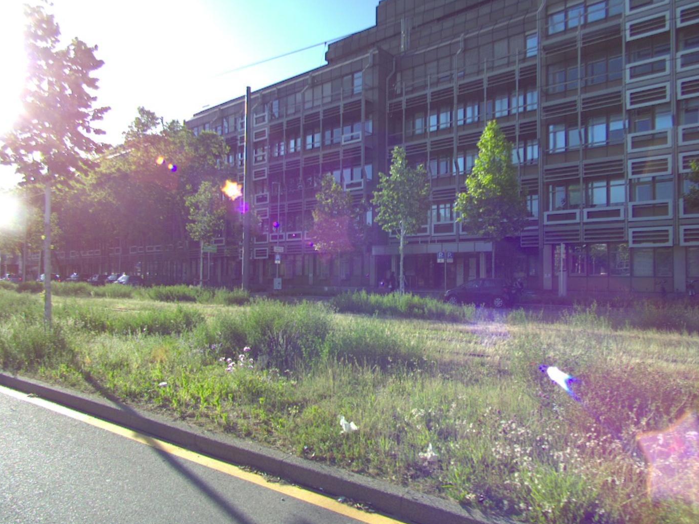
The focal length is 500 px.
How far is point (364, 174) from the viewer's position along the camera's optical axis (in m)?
43.0

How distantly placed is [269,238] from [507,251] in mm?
24858

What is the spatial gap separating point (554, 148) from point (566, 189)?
9.13 ft

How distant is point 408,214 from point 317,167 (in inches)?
1227

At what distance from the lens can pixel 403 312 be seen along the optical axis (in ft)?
50.4

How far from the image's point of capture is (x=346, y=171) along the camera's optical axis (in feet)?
151

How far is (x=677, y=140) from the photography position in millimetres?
28450

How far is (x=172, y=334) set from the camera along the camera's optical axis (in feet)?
32.3

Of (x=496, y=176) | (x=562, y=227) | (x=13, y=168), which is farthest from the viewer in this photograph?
(x=562, y=227)

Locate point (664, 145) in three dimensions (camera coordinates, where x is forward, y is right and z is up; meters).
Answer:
(28.91, 18.03, 6.50)

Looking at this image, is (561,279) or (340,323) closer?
(340,323)

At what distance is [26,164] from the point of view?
29.8ft

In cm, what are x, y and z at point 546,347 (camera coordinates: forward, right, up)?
(856, 333, -141)

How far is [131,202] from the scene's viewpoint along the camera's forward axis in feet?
155

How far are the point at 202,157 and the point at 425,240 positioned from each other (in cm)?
2357

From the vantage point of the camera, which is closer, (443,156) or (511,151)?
(511,151)

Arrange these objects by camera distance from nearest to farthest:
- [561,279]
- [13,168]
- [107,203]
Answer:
[13,168] < [561,279] < [107,203]

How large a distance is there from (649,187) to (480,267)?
13.6m

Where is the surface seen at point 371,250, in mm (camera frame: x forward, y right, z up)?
(43792, 1879, 1000)

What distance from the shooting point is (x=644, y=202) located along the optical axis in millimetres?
29501

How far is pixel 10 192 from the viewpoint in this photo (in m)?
75.4

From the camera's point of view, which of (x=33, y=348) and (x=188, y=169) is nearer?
(x=33, y=348)

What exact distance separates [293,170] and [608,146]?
28.7 m
